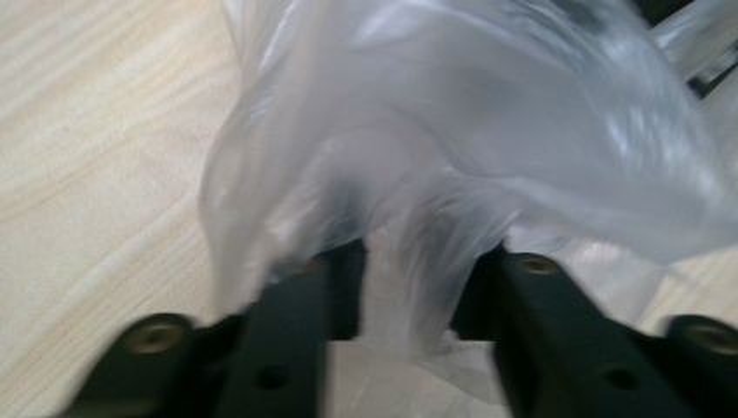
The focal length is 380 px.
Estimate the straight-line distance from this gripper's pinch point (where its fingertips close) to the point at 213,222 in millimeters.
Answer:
60

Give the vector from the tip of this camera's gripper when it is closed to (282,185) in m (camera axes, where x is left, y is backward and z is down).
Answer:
(0.037, -0.008, -0.009)

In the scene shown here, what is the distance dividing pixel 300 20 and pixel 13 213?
4.60 inches

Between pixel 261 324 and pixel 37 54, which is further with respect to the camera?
pixel 37 54

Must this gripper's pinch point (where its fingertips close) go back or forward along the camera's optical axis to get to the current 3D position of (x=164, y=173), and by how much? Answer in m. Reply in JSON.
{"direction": "forward", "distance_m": 0.020}

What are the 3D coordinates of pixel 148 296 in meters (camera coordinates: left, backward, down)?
(0.075, -0.127, 0.030)

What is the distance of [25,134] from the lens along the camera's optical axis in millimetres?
130

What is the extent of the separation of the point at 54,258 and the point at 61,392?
0.044 meters

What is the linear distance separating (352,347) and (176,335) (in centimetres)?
7.5

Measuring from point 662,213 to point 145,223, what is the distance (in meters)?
0.182

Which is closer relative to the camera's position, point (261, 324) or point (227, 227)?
point (261, 324)

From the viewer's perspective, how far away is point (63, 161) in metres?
0.130

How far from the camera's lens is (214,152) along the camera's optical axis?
0.416 ft

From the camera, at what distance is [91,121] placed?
132 millimetres

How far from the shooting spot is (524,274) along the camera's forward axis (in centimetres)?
7.4

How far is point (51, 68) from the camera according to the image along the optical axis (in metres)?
0.133

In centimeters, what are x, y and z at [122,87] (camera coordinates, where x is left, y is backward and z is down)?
(8.8, -13.4, -4.3)

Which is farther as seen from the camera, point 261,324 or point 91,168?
point 91,168

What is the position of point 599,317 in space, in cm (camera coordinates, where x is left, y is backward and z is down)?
(-3.8, -6.2, 1.8)

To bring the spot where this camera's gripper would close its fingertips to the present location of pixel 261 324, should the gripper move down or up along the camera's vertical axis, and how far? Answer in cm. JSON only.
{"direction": "down", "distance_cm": 1.7}

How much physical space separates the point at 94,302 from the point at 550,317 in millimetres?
138

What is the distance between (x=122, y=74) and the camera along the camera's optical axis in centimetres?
13.5

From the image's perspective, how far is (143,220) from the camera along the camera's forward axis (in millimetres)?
130

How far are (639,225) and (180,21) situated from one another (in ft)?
0.594

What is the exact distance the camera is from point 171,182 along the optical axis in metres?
0.132
